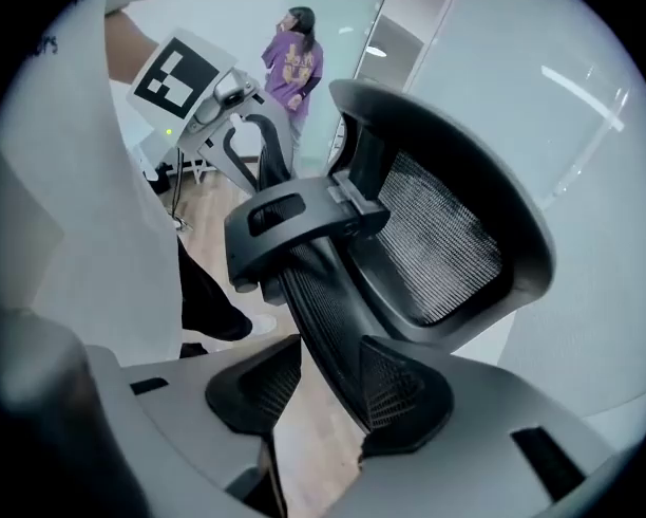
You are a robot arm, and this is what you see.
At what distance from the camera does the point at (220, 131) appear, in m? Its depth is about 0.128 m.
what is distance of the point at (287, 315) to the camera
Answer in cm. The point at (287, 315) sits about 90.6 cm away.
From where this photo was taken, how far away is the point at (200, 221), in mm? It's 1055 mm away.
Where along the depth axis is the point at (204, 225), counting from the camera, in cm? 104.7 cm.
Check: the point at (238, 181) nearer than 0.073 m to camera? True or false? False
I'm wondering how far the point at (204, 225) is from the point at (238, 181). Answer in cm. I'd say 119.1 cm.
